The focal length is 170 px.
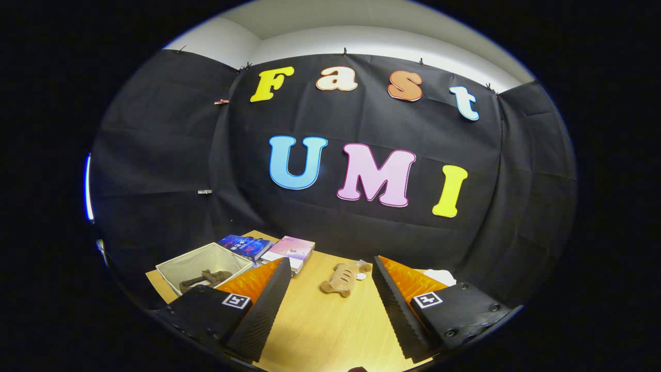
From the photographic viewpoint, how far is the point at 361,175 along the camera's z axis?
818 millimetres

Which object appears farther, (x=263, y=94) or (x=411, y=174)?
(x=263, y=94)

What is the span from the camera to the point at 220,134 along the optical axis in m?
0.996

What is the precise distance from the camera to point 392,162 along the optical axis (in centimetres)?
77.0

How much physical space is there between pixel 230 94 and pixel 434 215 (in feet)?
5.879

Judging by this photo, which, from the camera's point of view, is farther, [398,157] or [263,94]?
[263,94]

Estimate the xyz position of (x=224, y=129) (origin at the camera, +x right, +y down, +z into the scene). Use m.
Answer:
(-0.848, -0.548, 1.000)

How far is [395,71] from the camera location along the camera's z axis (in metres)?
0.653

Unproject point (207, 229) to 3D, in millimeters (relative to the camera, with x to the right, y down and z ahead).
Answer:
(-938, 303, 949)

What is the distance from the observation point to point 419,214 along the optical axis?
30.65 inches

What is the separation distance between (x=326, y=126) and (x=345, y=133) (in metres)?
0.115

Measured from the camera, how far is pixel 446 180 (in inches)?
28.18

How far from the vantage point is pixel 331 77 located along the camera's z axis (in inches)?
29.95

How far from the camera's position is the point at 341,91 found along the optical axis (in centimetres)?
76.4

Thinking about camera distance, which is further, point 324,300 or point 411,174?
point 411,174

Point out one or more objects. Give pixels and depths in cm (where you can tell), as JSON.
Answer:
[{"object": "plush toy", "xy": [344, 279], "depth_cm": 55.2}, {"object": "pink book", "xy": [291, 248], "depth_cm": 68.9}, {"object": "dark brown shoe", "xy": [208, 276], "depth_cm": 39.6}, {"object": "light wooden desk", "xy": [320, 325]}, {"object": "blue book", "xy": [245, 245], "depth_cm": 67.6}]

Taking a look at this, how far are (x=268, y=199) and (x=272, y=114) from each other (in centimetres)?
60.9

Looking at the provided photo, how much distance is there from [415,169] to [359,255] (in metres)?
0.609
